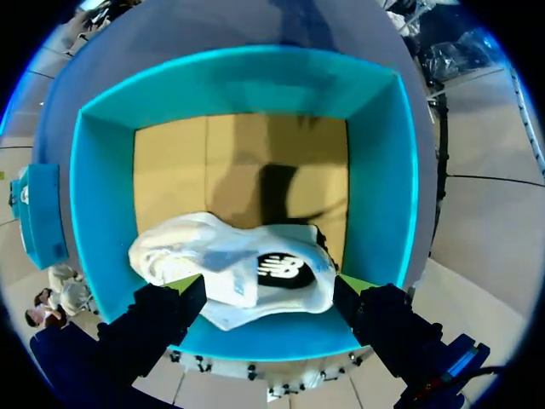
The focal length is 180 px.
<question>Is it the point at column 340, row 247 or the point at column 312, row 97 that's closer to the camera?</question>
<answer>point at column 312, row 97</answer>
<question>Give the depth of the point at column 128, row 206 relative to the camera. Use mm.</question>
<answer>234</answer>
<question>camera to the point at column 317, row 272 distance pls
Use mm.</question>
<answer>160</answer>
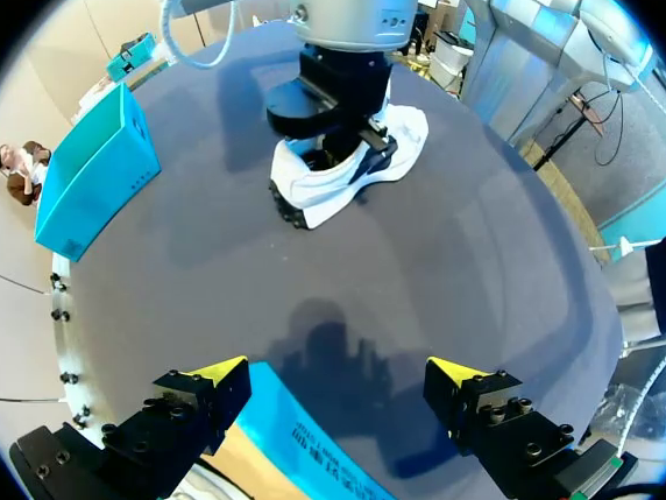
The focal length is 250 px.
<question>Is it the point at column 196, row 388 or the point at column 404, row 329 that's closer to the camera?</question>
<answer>point at column 196, row 388</answer>
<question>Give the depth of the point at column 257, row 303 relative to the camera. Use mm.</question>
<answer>302</answer>
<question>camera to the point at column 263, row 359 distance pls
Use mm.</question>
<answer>277</answer>
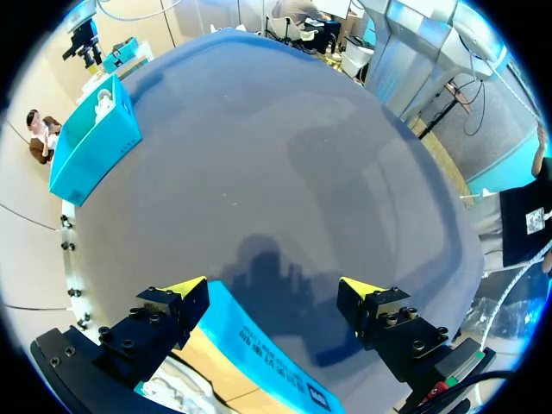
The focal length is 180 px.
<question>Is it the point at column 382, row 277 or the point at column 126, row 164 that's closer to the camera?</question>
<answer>point at column 382, row 277</answer>
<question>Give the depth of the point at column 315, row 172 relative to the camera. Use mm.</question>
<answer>344</answer>
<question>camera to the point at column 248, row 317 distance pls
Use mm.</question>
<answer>259</answer>
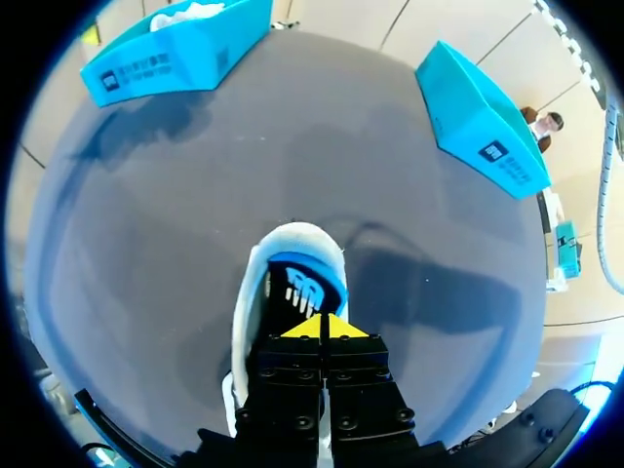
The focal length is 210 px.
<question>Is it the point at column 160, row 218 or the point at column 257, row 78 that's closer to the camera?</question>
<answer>point at column 160, row 218</answer>
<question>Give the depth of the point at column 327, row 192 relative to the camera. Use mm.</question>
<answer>241</answer>
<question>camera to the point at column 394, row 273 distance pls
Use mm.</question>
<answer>242</answer>
